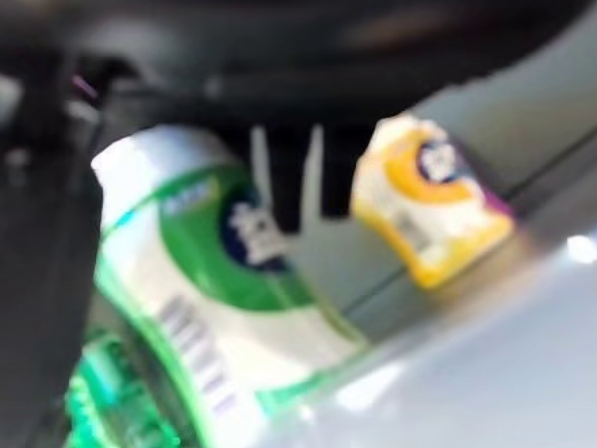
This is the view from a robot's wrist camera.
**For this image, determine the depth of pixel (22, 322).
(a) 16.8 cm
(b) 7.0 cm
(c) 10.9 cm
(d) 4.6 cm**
b

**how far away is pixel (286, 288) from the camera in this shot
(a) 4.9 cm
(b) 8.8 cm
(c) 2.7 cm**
b

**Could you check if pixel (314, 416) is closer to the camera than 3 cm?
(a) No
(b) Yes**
a

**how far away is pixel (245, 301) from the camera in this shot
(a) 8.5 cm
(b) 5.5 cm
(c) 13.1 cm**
a

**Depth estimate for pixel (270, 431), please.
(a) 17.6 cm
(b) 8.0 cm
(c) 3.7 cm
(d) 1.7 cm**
b

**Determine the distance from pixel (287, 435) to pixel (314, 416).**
0.7 cm

